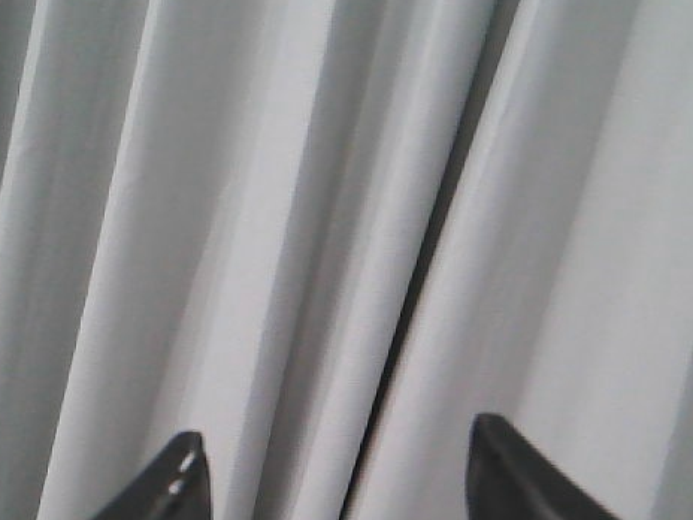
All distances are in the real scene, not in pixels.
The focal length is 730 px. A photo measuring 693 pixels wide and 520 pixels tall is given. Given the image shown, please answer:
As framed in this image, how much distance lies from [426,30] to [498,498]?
1.698 feet

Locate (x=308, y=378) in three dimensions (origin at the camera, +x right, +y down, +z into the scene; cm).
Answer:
(-3.2, 10.0, 61.8)

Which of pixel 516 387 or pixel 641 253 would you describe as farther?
pixel 516 387

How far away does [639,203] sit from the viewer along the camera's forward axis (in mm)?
579

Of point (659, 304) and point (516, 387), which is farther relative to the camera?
point (516, 387)

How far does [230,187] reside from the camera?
2.053 ft

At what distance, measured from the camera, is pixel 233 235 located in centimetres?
60.9

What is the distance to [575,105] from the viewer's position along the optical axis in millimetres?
586

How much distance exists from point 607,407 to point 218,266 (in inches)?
13.15

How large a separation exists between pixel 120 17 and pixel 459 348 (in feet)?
1.260

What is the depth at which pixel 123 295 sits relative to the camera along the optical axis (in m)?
0.604

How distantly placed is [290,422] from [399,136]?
0.252 meters

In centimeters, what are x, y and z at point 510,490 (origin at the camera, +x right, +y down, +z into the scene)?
(2.0, 2.8, 8.8)

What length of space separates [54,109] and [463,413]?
41.5cm

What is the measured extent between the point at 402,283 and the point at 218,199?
177mm

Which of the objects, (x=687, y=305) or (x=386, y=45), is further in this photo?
(x=386, y=45)

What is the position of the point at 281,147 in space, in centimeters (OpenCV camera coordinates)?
(-5.1, -8.8, 57.6)

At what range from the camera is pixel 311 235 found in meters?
0.598

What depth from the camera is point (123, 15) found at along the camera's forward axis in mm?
605

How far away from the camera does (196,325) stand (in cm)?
62.9

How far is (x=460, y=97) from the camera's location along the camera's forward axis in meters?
0.586
